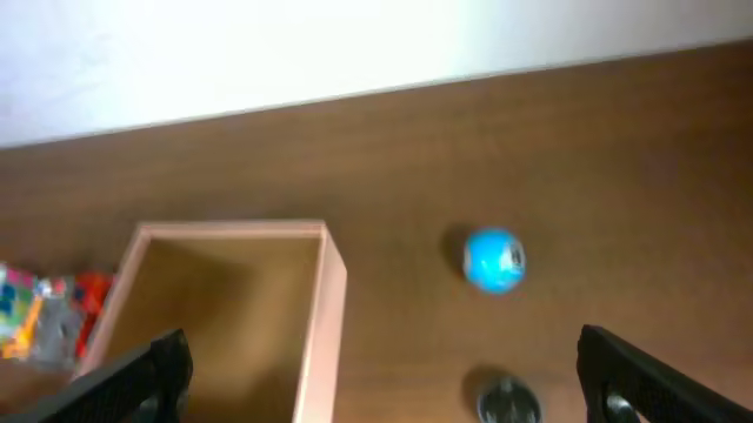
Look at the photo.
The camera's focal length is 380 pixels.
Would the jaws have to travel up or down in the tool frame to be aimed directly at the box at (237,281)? Down.
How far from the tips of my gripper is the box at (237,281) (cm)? 37.8 cm.
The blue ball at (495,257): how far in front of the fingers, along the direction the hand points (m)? 0.233 m.
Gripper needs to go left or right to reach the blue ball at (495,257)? Right.
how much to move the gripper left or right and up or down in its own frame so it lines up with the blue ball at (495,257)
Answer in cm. 11.2 cm to the right, 11.6 cm down.
